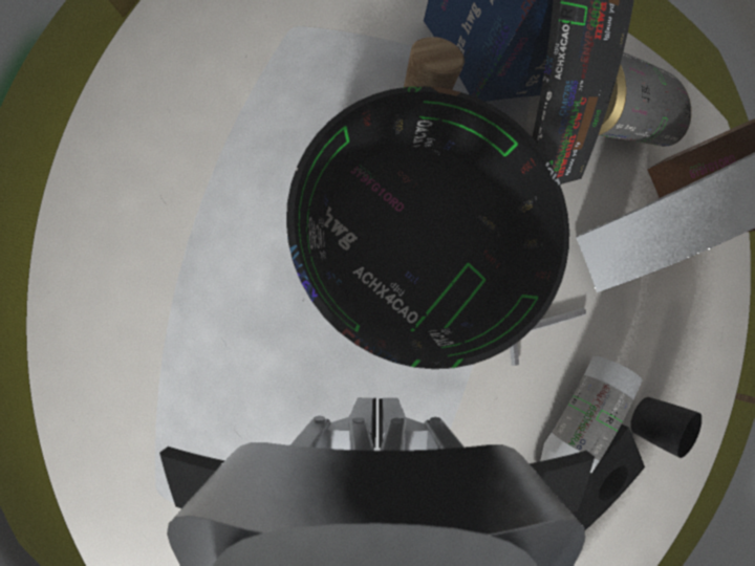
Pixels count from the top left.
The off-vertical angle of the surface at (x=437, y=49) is 90 degrees.
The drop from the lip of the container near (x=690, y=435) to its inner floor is 5.4 centimetres.
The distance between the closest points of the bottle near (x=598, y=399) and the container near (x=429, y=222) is 8.2 centimetres.
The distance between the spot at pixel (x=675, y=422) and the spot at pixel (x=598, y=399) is 9.6 centimetres.
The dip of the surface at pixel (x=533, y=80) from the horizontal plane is 90 degrees.
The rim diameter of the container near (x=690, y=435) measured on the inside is 3.7 centimetres.
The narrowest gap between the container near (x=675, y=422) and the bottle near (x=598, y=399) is 5.4 centimetres.
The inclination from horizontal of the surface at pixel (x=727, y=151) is 90 degrees.
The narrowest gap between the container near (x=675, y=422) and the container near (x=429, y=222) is 17.8 centimetres.
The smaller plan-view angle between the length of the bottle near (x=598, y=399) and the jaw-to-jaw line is 60 degrees.
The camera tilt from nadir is 3 degrees.
